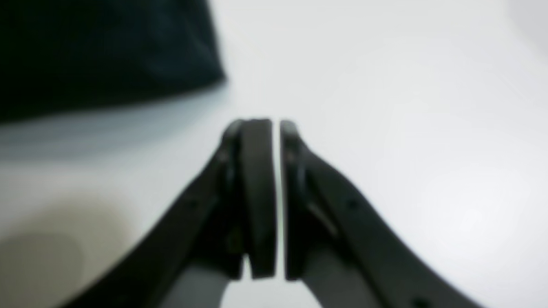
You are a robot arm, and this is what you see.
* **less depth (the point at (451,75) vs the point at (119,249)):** point at (119,249)
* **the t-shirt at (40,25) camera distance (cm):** 19.6
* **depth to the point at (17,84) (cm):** 18.6
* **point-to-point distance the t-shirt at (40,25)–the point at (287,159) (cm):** 17.3
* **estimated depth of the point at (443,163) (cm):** 20.1
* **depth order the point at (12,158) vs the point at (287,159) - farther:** point at (12,158)
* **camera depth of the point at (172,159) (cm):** 18.5
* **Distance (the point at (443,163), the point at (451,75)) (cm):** 5.3
